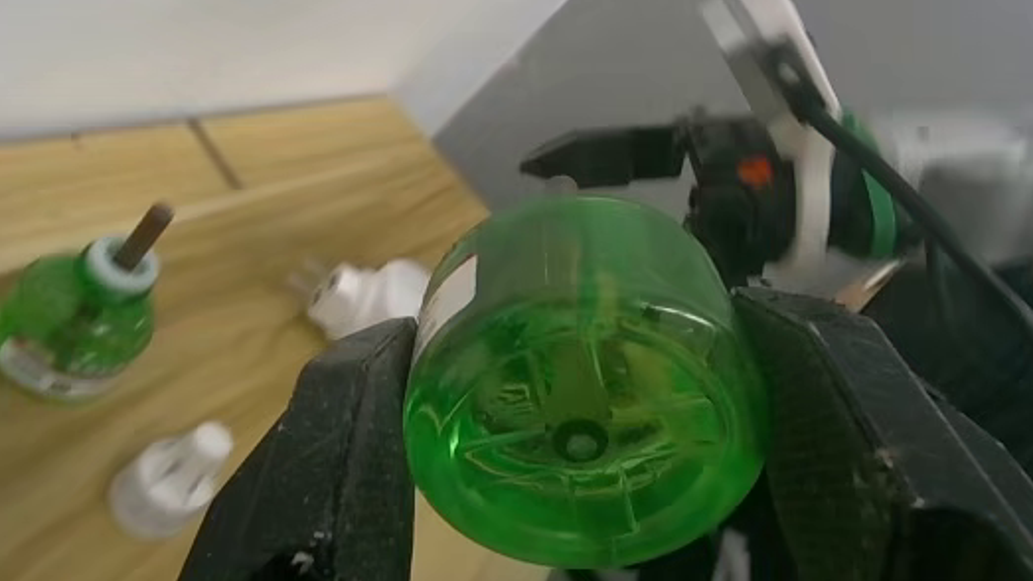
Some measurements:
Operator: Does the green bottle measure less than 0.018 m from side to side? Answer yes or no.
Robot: No.
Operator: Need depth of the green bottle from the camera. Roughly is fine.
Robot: 0.09 m.
